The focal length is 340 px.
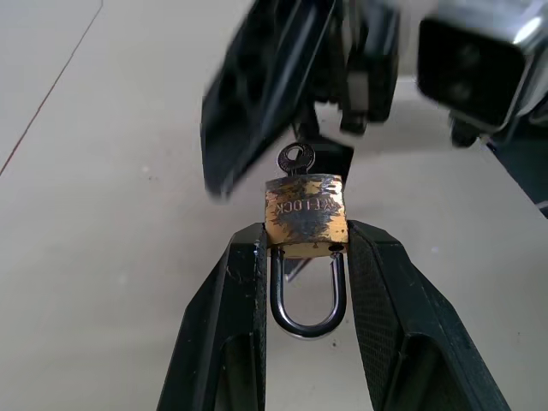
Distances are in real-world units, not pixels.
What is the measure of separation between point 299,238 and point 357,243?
1.6cm

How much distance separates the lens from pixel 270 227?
3.87 inches

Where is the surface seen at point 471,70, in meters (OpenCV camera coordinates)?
(0.072, -0.050, 0.121)

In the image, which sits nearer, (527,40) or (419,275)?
(419,275)

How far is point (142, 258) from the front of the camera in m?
0.193

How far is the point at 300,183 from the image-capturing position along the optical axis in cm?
10.1

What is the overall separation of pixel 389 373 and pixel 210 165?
0.231 ft

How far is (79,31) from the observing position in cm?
38.1

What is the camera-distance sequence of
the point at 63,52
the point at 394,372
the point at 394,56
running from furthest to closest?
the point at 63,52, the point at 394,56, the point at 394,372

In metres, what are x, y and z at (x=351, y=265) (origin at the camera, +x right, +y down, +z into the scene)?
(0.021, 0.016, 0.093)

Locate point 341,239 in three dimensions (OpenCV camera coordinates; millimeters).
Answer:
(18, 9, 92)

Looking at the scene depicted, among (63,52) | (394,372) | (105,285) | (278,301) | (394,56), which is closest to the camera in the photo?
(394,372)

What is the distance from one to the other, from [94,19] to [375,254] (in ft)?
1.555

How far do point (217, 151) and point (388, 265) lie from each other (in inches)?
2.26

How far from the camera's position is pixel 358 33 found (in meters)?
0.115

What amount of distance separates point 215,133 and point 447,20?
0.091 metres

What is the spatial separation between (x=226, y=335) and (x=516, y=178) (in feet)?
0.933

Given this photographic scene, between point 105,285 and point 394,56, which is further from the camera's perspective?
point 105,285

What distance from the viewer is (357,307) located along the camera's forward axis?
0.286 ft

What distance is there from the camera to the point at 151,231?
0.673 ft

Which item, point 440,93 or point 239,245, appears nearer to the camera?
point 239,245

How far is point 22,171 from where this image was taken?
9.20 inches

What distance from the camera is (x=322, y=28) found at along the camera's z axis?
0.101 meters
